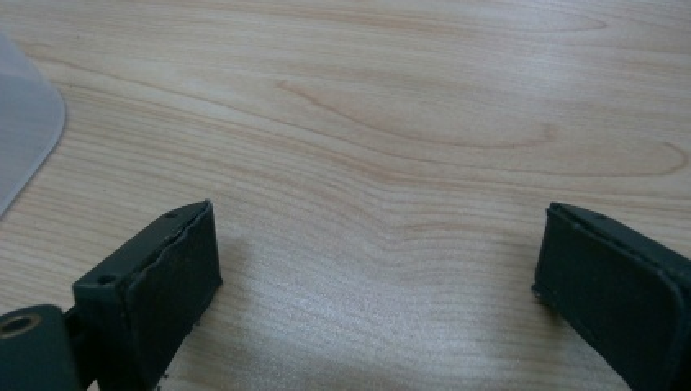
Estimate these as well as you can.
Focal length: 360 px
Q1. Looking from the camera, how much further away is pixel (331,283) than pixel (634,354)? Answer in m. Roughly is fine.
A1. 0.04 m

Q2. I'd like the distance from the camera to the box at (23,128).
(A) 0.19 m (B) 0.12 m
A2. B

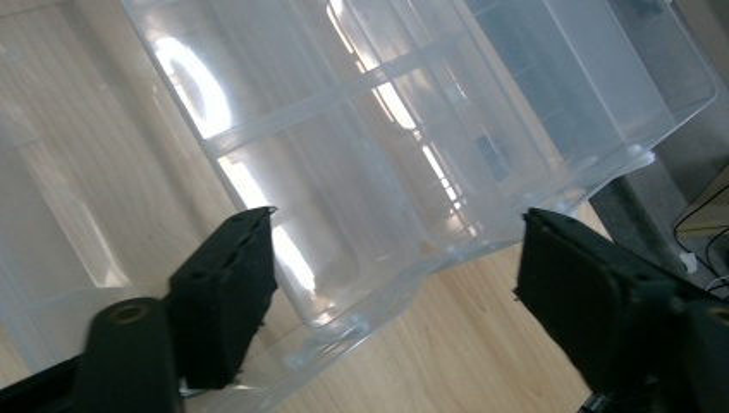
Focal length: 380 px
Q3. I'd like the distance from the camera to pixel (463,150).
(A) 0.37 m (B) 0.23 m
A3. A

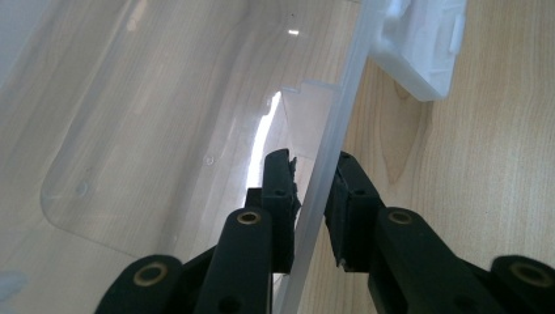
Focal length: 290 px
Q4. I'd like the distance from the camera to the latch at (422,45).
(A) 0.13 m (B) 0.18 m
A4. A

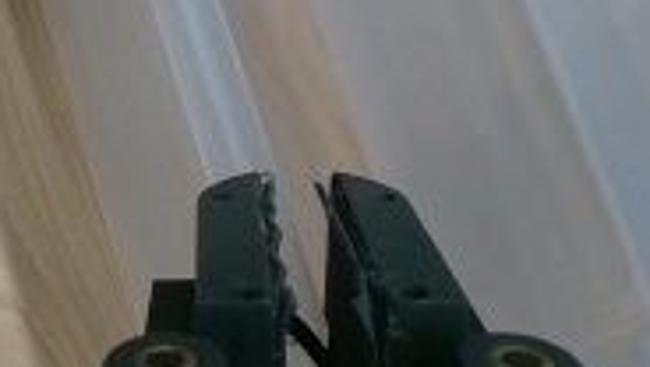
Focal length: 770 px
Q5. I'd like the distance from the camera to pixel (90,259).
(A) 0.20 m (B) 0.35 m (C) 0.11 m
A5. A

